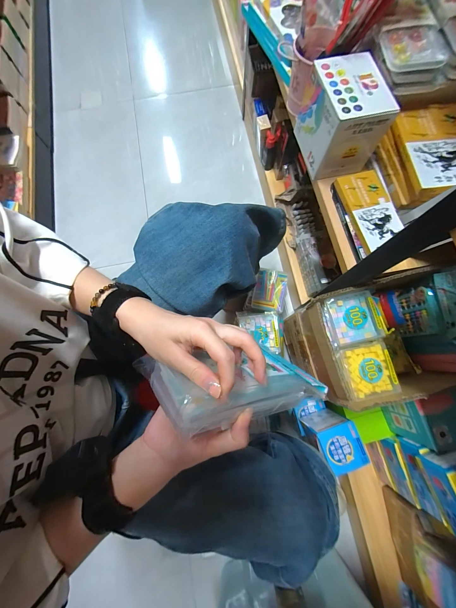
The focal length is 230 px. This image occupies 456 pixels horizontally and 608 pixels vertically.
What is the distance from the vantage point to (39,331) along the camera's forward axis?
0.231 meters

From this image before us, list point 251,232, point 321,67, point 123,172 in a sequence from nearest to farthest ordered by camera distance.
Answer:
point 251,232
point 321,67
point 123,172

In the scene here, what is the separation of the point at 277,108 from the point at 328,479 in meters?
1.021

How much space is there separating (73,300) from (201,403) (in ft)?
0.615

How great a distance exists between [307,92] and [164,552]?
3.967 ft

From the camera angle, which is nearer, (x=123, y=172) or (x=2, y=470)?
(x=2, y=470)

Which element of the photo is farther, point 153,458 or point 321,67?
point 321,67

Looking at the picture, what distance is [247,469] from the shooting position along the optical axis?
1.019 feet

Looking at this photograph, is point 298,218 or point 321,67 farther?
point 298,218

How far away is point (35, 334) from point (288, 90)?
0.722 meters

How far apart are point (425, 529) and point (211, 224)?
2.811 ft

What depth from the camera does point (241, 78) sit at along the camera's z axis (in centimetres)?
102.6

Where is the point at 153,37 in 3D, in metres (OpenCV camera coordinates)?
(-0.468, -1.664, 1.449)

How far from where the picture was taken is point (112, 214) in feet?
3.102

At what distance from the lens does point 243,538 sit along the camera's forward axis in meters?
0.270

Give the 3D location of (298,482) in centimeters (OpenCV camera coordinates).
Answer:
(9.0, 22.9, 29.8)

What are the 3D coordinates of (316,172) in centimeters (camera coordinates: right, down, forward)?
(19.3, -28.7, 50.7)

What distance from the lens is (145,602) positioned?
63.9 centimetres

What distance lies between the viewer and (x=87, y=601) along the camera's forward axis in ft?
2.093

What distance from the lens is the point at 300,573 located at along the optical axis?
27.2 cm

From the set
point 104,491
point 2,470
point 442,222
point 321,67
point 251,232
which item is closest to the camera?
point 2,470

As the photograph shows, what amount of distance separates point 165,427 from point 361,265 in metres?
0.391

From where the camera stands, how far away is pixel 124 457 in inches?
9.60
